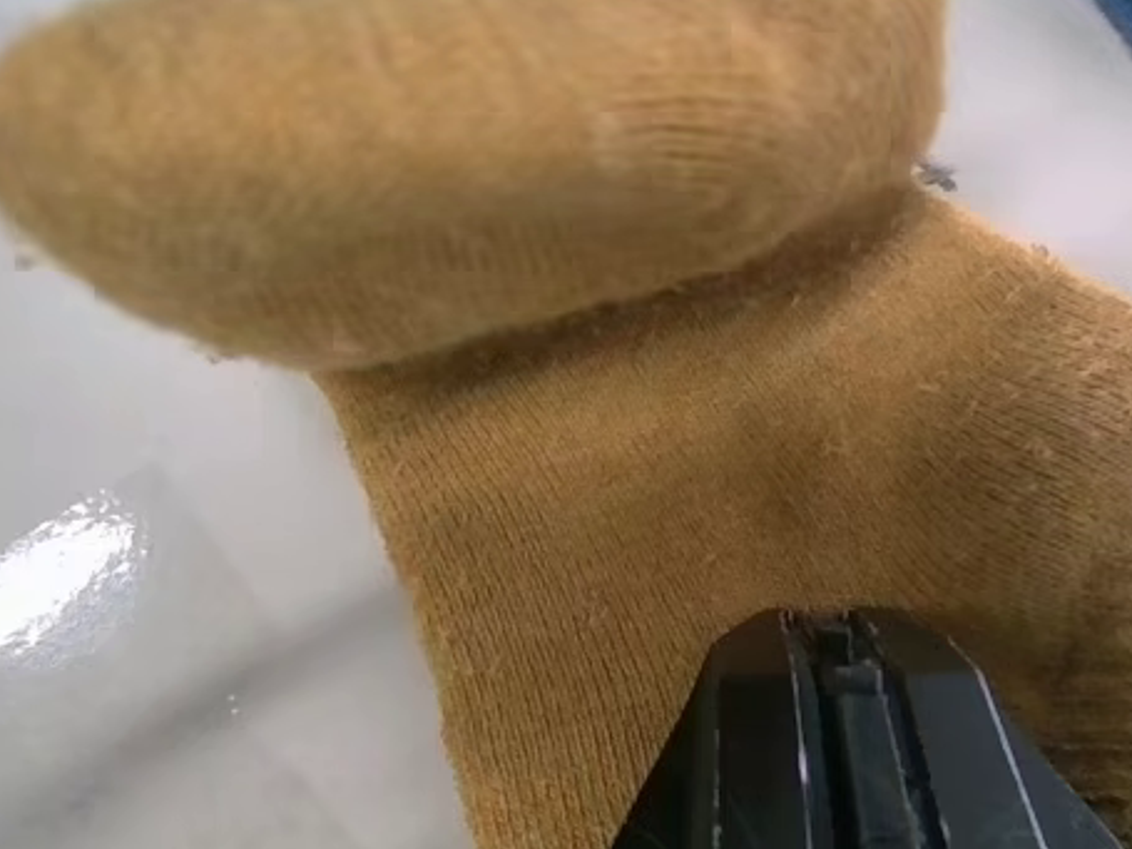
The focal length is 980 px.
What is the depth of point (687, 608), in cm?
9.8
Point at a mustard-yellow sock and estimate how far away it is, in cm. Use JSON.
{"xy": [668, 369], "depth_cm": 10.3}
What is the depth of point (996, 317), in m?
0.099
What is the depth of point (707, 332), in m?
0.105
